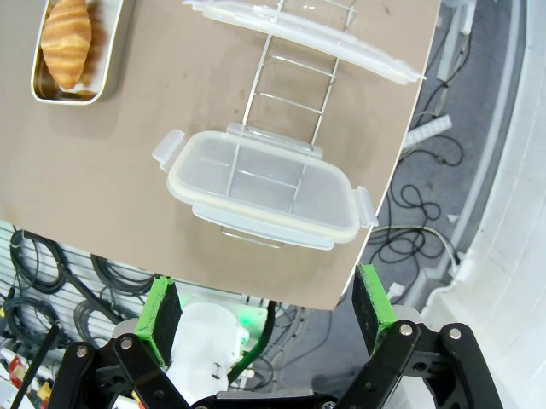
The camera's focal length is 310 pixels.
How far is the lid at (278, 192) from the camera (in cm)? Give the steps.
Physical size ≈ 20.8 cm
Endpoints: (174, 161), (376, 222)
Apparent size = √((376 − 174)² + (222 − 161)²) = 211 px
Distance = focal length × physical size ÷ apparent size = 310 × 20.8 ÷ 211 = 30.6 cm
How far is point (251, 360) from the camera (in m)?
0.606
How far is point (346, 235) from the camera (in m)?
0.273
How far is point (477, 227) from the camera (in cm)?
134.2
